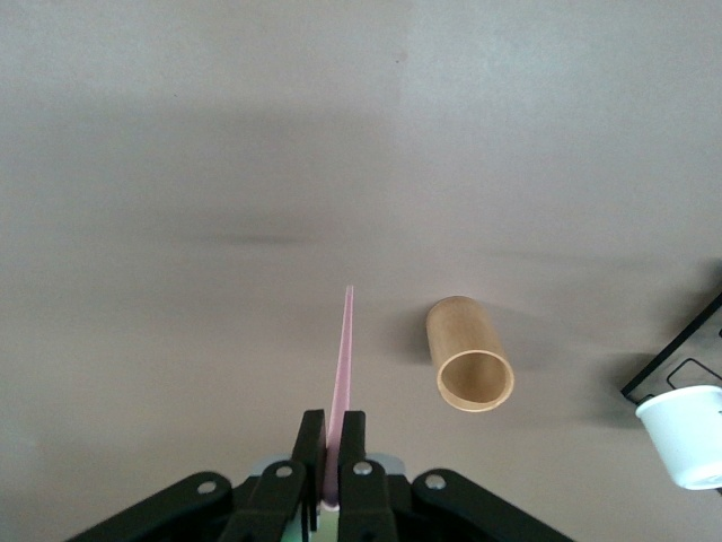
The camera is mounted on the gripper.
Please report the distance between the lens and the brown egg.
can't see any brown egg
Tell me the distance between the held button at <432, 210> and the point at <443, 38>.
no held button visible
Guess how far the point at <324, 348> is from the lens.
0.60 m
